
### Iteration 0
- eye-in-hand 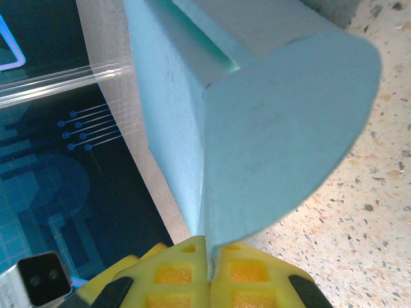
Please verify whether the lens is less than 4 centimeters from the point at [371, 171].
No.
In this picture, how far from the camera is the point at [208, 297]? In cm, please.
5.6 centimeters.
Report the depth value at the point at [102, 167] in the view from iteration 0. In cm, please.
68.6 centimeters.
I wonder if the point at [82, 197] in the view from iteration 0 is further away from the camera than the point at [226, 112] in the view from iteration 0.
Yes.

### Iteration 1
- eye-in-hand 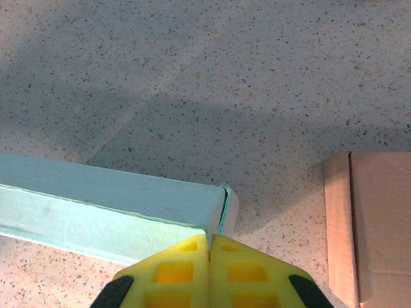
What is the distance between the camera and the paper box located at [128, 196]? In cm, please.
11.0 centimeters.
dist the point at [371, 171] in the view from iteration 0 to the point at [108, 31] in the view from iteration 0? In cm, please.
39.0 centimeters.

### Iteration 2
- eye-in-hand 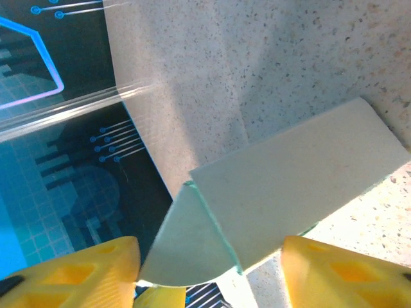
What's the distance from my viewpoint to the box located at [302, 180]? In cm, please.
10.7 centimeters.
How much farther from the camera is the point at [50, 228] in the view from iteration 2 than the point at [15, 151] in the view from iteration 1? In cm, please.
43.9 centimeters.
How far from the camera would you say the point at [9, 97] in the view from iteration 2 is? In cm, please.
66.0 centimeters.
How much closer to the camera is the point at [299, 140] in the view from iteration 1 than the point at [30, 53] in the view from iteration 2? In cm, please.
36.2 centimeters.
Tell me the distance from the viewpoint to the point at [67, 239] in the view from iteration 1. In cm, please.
11.8 centimeters.
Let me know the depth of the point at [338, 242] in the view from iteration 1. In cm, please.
17.2 centimeters.
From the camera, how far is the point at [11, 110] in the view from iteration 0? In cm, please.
66.5 centimeters.
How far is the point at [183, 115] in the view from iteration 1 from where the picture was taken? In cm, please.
23.5 centimeters.
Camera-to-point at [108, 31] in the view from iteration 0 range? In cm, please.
36.7 centimeters.
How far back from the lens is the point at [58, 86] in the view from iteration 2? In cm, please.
71.2 centimeters.
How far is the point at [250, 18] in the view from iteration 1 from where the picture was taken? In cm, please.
24.5 centimeters.
